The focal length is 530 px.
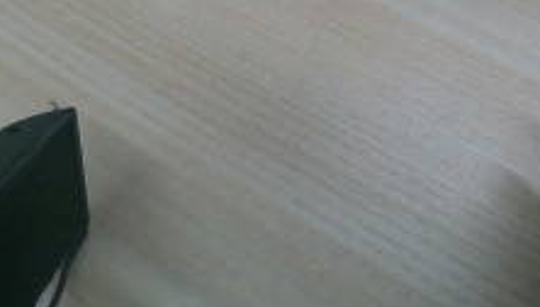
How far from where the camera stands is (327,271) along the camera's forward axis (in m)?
0.10

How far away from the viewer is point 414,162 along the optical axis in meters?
0.11

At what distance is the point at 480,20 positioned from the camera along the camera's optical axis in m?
0.12

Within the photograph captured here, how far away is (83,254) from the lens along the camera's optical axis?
3.94 inches

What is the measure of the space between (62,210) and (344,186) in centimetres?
5.2

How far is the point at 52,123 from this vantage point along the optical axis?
7.7cm

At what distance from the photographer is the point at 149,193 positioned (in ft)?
0.34

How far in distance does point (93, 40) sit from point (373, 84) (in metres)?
0.06

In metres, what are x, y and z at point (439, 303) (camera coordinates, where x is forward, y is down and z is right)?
(0.096, 0.026, 0.030)

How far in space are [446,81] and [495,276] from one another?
40mm

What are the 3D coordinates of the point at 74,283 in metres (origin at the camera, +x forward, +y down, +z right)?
(0.098, 0.023, -0.035)

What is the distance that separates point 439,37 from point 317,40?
0.090ft

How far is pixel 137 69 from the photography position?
114mm

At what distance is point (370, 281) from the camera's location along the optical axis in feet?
0.32

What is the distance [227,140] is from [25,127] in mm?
42

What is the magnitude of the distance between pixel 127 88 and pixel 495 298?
0.270 ft

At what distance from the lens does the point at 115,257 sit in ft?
0.33

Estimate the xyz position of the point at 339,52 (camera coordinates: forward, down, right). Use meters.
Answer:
(0.115, -0.022, 0.015)
